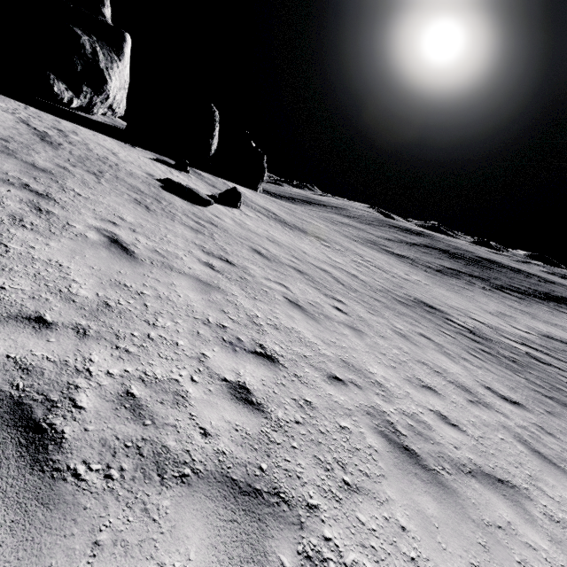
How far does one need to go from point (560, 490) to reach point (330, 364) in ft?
14.4

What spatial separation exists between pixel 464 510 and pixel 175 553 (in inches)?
135

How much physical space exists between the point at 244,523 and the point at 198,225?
9.24 meters

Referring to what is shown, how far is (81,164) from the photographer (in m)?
9.94

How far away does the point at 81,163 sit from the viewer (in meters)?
10.0

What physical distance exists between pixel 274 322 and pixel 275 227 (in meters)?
15.7

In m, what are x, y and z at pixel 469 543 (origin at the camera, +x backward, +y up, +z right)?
(-3.00, -2.75, 1.97)

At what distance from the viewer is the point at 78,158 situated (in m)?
10.5

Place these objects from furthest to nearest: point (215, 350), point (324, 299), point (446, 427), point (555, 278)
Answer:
point (555, 278)
point (324, 299)
point (446, 427)
point (215, 350)

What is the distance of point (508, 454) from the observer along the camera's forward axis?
5203mm

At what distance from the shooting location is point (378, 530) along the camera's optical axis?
2643mm

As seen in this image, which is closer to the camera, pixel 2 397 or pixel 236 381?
pixel 2 397

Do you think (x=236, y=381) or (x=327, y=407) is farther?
(x=327, y=407)

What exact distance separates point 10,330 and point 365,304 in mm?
10287

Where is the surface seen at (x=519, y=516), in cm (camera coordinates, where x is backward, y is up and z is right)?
(-375, -308, 312)

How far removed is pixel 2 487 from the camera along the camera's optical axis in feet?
5.63

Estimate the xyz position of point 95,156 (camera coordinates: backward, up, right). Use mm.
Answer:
(-12320, 5525, -8181)

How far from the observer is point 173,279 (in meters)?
5.32

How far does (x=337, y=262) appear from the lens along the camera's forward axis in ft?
60.6

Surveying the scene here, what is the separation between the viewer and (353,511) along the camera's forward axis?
2.70 meters

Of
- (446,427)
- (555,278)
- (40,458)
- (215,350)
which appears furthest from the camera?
(555,278)

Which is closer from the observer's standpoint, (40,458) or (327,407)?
(40,458)

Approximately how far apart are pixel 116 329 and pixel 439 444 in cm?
501
